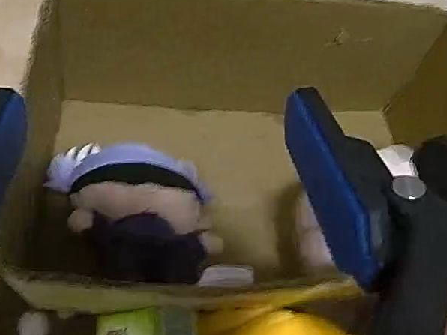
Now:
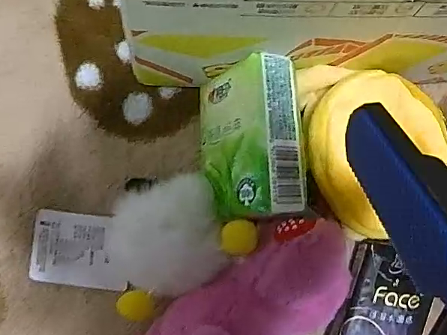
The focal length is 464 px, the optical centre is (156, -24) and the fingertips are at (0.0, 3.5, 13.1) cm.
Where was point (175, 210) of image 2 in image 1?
out of view
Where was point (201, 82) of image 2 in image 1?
[99, 314]
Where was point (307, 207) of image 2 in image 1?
out of view
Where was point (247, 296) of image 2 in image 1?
out of view
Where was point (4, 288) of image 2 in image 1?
out of view
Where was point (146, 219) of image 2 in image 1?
out of view
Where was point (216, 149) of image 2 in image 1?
out of view
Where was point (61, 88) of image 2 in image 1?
out of view
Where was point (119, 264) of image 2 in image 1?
out of view
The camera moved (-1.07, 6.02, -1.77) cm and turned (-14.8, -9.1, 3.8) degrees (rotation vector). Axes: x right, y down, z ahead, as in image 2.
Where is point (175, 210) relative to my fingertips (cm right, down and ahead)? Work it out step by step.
Match in image 1: out of view, so can't triangulate
Depth ~ 17.9 cm
Right of the camera ~ 0.8 cm
Down from the camera ~ 9.9 cm
Offset = (right, down, depth) - fingertips = (0.8, 9.9, 17.9) - (0.0, 3.5, 13.1) = (0.8, 6.4, 4.8) cm
Between the fingers? no
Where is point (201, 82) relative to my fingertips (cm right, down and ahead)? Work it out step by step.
Match in image 1: (99, 314)
Lens distortion: too large to triangulate
Depth ~ 24.5 cm
Right of the camera = (x - centre x) * depth / focal length = (201 - 156) * 24.5 / 464 = 2.4 cm
Down from the camera = (y - centre y) * depth / focal length = (82 - (-24)) * 24.5 / 464 = 5.6 cm
Offset = (right, down, depth) - fingertips = (2.4, 5.6, 24.5) - (0.0, 3.5, 13.1) = (2.4, 2.1, 11.4) cm
Between the fingers? no
